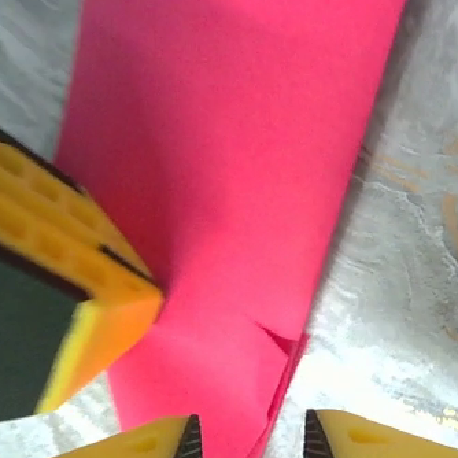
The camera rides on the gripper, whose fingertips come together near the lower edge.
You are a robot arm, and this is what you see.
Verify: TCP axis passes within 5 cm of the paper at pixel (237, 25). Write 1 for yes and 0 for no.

0

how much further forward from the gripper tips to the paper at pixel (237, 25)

The forward distance from the fingertips along the gripper's axis to the paper at pixel (237, 25) is 7.4 cm.

